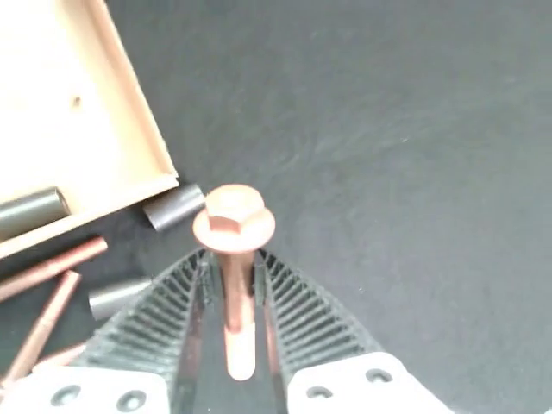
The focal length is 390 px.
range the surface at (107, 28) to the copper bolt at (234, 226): 6.9 inches
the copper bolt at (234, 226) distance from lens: 4.2 inches
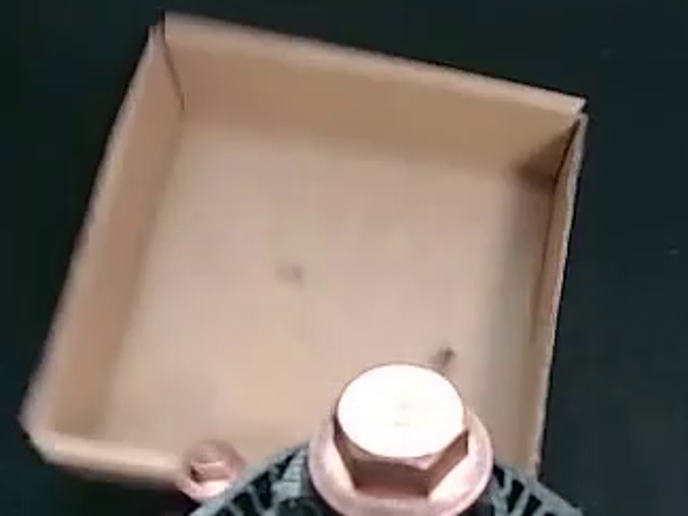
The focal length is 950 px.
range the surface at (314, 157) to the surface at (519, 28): 4.2 inches
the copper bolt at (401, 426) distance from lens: 4.5 inches
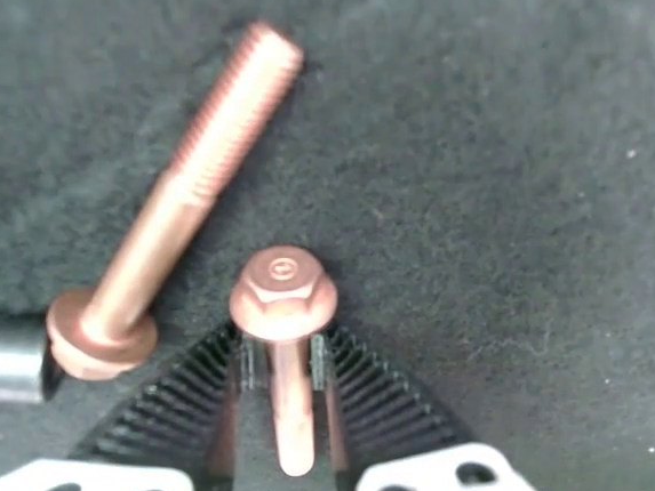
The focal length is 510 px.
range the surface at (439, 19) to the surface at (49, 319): 4.5 inches
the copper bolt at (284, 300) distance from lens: 4.5 inches
